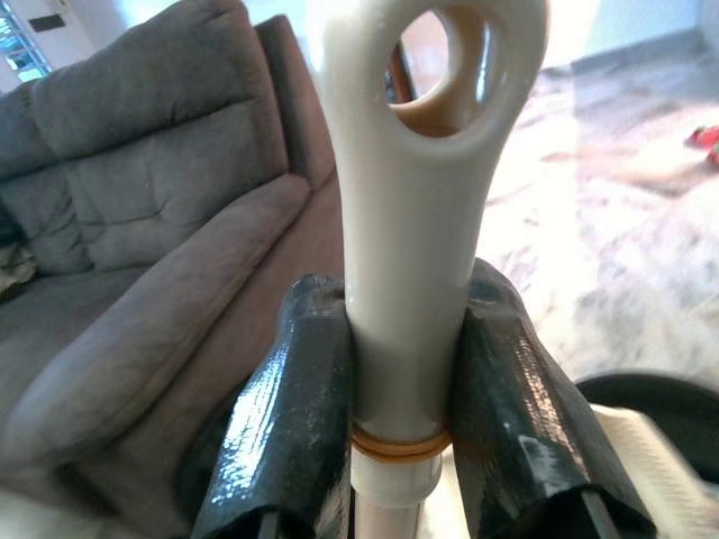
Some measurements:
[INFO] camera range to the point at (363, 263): 6.9 centimeters
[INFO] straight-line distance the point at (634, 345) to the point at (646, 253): 33.9 centimeters
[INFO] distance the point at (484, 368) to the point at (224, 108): 100.2 centimeters
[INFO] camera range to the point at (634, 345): 98.9 centimeters
